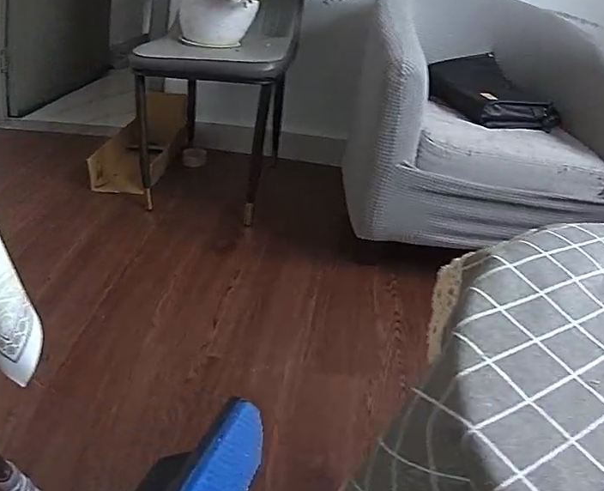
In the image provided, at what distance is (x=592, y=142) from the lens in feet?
3.810

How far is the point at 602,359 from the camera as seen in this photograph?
275mm

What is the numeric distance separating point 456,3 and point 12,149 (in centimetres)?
164.5

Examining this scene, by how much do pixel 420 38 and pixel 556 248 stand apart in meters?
1.172

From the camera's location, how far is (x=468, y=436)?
0.228m

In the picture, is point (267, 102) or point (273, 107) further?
point (273, 107)

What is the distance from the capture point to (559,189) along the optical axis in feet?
3.550

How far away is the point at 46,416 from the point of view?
82.9 cm

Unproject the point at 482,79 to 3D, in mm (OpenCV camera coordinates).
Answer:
(472, -458, 1324)

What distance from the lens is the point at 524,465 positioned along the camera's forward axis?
21.0 centimetres

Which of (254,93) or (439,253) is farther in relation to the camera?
(254,93)

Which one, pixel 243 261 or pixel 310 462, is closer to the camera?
pixel 310 462

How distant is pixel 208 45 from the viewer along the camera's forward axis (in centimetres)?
134.1

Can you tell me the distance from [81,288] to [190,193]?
51.8 cm

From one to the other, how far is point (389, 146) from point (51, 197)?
1.052 m

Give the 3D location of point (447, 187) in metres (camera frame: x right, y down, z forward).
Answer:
(0.307, -0.125, 1.092)

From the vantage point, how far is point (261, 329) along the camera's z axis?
1070 mm
